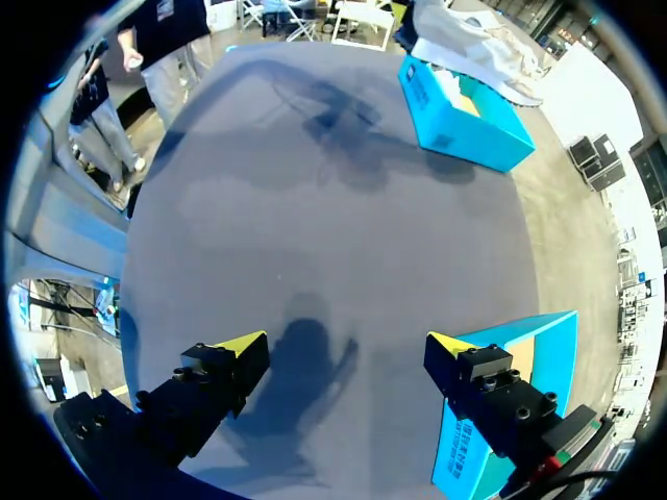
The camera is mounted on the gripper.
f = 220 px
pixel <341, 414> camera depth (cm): 28.8
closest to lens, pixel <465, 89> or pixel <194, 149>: pixel <194, 149>
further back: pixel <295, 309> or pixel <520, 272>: pixel <520, 272>
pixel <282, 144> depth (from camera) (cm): 38.6
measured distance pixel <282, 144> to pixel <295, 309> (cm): 31.7
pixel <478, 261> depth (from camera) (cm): 39.7
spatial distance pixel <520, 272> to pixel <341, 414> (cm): 50.2
